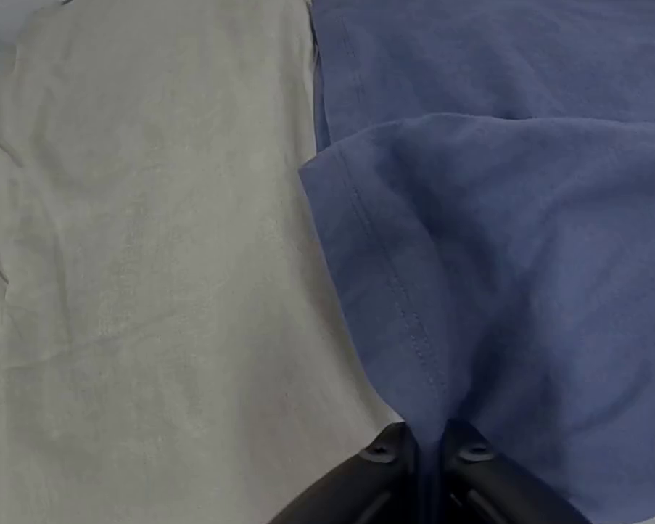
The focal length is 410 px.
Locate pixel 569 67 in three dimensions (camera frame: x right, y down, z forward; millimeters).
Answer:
(118, -100, 167)

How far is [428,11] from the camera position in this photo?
21.7 cm

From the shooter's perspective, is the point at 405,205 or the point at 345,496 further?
the point at 405,205

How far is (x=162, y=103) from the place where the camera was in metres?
0.267

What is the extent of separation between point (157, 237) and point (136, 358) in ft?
0.204

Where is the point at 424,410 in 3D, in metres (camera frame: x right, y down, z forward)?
(0.027, 0.044, 0.114)

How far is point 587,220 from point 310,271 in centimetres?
10.7

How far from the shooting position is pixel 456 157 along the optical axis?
0.145 meters

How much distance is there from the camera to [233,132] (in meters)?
0.222

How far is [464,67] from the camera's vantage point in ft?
0.607

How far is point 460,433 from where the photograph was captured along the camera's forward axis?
9.4 cm

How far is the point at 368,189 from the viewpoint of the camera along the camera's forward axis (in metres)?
0.155

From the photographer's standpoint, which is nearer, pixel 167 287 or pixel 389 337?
pixel 389 337

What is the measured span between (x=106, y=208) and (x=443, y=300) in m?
0.208

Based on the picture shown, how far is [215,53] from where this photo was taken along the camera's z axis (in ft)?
0.909

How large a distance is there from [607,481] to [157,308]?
0.625 ft

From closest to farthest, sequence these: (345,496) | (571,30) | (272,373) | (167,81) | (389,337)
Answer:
(345,496), (389,337), (272,373), (571,30), (167,81)

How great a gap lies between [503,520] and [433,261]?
90 millimetres

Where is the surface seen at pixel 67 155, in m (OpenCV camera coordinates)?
(-0.211, -0.079, 0.288)

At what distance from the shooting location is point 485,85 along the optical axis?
0.176 metres

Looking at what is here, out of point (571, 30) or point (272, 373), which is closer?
point (272, 373)

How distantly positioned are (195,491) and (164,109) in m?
0.231

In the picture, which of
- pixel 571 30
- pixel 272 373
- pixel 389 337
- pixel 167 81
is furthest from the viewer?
pixel 167 81
